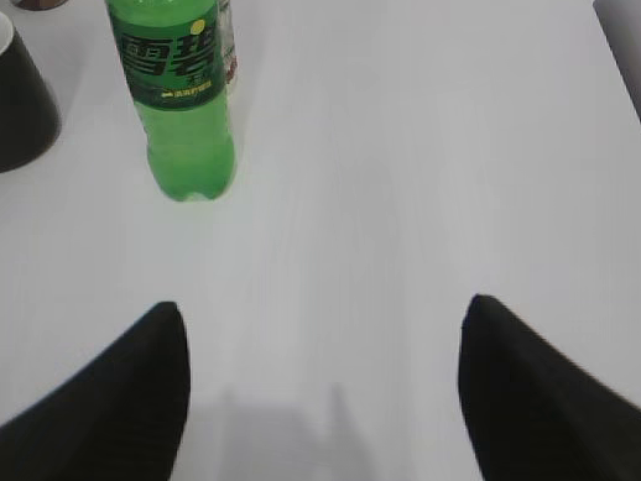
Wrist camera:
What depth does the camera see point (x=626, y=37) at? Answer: 574 millimeters.
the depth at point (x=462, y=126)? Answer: 460 millimeters.
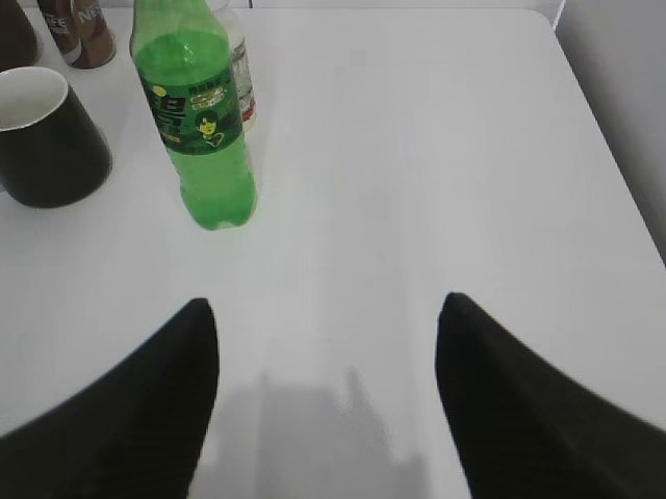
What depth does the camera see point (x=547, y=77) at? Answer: 515 millimeters.
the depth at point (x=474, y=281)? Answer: 374 millimeters.
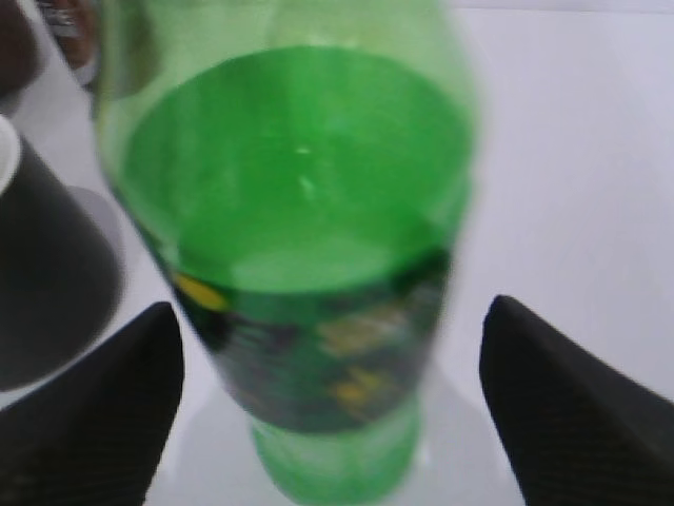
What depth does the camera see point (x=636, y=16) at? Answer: 306 millimeters.
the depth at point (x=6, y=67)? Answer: 290 millimeters.
